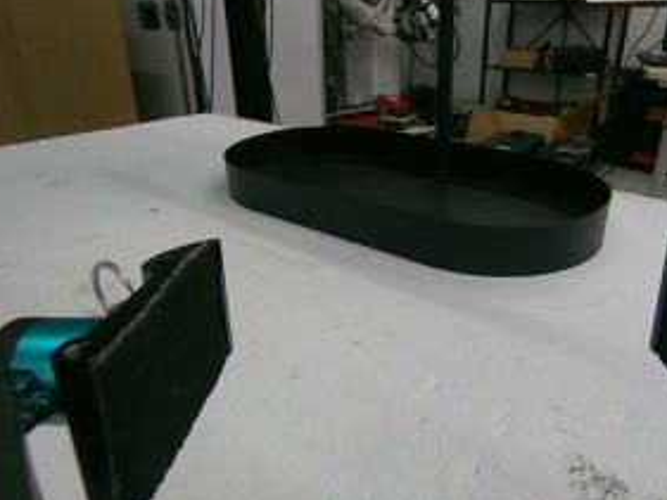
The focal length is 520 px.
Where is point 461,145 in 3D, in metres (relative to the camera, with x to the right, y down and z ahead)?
(0.105, -0.085, 0.411)

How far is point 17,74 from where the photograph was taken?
180.3 centimetres

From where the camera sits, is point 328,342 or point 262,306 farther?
point 262,306

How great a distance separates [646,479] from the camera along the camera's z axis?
148mm

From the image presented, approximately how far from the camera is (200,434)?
0.18 m

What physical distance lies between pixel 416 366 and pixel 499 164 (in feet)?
0.79

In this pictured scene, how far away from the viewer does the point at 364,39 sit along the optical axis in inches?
119.19

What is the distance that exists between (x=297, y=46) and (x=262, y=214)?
6.991ft

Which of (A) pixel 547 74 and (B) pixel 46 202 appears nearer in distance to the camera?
(B) pixel 46 202

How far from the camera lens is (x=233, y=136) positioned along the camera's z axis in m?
0.59

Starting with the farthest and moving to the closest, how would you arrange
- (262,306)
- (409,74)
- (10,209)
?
(409,74) → (10,209) → (262,306)

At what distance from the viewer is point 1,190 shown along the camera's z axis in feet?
1.44

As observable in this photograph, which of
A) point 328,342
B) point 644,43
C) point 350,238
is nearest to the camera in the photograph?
point 328,342

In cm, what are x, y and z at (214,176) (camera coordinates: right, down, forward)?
(-10.0, -6.3, 45.6)

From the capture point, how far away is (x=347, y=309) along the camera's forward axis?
9.75 inches

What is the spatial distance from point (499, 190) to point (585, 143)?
1.56 metres

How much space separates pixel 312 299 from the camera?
0.26 meters

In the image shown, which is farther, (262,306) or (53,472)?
(262,306)

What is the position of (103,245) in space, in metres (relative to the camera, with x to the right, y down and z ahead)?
(-0.140, -0.003, 0.332)

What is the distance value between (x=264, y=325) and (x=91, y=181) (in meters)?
0.29

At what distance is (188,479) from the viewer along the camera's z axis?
0.538 feet

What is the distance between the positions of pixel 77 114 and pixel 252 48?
36.56 inches

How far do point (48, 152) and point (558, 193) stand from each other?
490 mm
